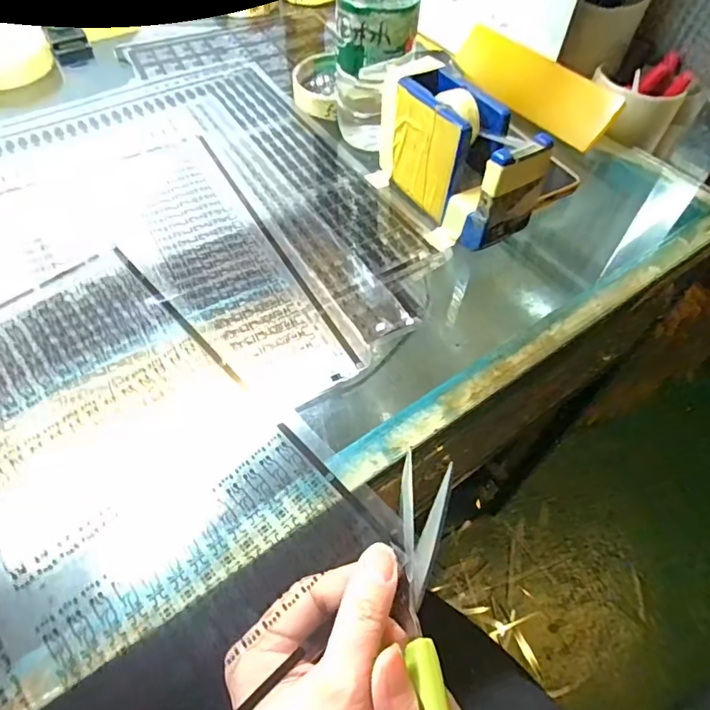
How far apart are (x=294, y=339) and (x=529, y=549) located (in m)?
0.889

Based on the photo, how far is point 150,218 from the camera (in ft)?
1.245

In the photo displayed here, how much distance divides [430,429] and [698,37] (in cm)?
46.9

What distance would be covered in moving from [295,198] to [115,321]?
6.79 inches

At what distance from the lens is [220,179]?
408mm

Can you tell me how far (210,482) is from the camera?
255mm

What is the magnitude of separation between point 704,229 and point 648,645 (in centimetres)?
86.0

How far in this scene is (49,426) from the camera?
0.272 m

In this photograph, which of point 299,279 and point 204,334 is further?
point 299,279

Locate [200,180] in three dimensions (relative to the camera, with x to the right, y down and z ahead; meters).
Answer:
(-0.130, -0.147, 0.408)

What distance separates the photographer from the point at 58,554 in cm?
23.5

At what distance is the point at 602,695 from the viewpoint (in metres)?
0.860

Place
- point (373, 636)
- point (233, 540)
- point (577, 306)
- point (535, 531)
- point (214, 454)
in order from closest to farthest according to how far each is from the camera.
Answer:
1. point (373, 636)
2. point (233, 540)
3. point (214, 454)
4. point (577, 306)
5. point (535, 531)

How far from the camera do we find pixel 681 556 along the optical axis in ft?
3.224

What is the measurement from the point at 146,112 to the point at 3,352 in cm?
28.9

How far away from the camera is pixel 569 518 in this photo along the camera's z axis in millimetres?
1032

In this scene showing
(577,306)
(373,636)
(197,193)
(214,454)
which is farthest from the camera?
(197,193)

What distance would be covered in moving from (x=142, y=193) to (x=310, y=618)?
0.345 m

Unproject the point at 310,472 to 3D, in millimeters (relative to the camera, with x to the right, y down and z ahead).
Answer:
(-24, 62, 255)

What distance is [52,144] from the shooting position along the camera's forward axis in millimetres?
439

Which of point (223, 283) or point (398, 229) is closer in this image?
point (223, 283)

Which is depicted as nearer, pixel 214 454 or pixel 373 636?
pixel 373 636

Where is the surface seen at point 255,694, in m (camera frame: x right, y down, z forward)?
(-0.041, 0.140, 0.199)
